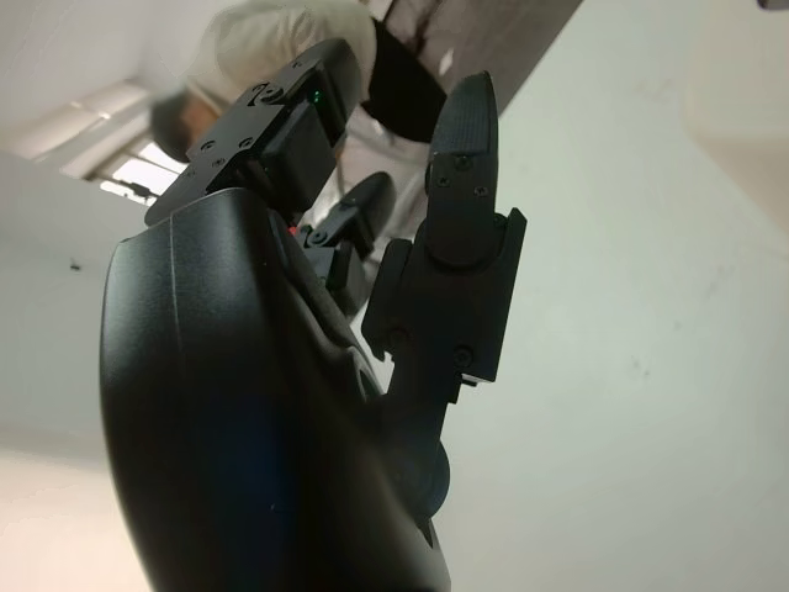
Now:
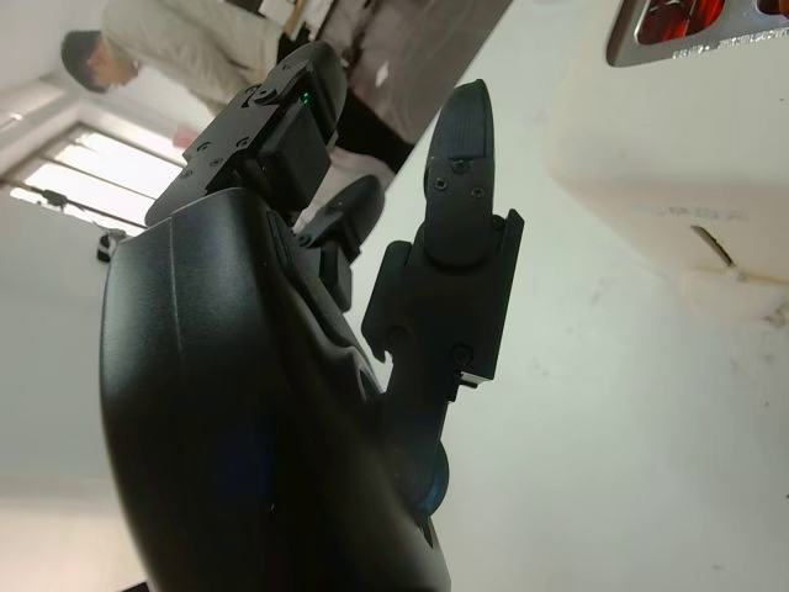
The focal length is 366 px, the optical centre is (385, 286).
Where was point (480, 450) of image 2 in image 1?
[562, 451]
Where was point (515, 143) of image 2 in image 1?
[611, 118]
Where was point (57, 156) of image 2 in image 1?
[141, 152]
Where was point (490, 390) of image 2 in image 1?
[575, 387]
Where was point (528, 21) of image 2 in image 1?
out of view
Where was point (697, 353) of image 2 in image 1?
out of view
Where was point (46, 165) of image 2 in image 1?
[131, 161]
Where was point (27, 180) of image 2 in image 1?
[115, 174]
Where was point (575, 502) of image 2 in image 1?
[678, 515]
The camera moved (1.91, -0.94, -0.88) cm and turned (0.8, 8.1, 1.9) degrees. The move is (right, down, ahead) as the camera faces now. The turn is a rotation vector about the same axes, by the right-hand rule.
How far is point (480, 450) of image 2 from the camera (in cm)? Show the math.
Same point in image 1: (562, 451)
Lens distortion: small
With the camera's turn undone = (562, 451) rotated by (-0.8, -8.1, -1.9) degrees = (508, 443)
Parallax in x = 508 - 480 = 28 px
Pixels from centre = 508 - 385 = 123 px
Depth = (focal length · move right - pixels from centre · move ahead) / parallax = (366 · 1.91 - 123 · (-0.88)) / 28 = (699.06 - (-108.24)) / 28 = 807.3 / 28 = 28.8 cm
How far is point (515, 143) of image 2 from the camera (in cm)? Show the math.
Same point in image 1: (611, 118)
Lens distortion: small
With the camera's turn undone = (611, 118) rotated by (-0.8, -8.1, -1.9) degrees = (539, 130)
Parallax in x = 539 - 515 = 24 px
Pixels from centre = 539 - 385 = 154 px
Depth = (focal length · move right - pixels from centre · move ahead) / parallax = (366 · 1.91 - 154 · (-0.88)) / 24 = (699.06 - (-135.52)) / 24 = 834.58 / 24 = 34.8 cm
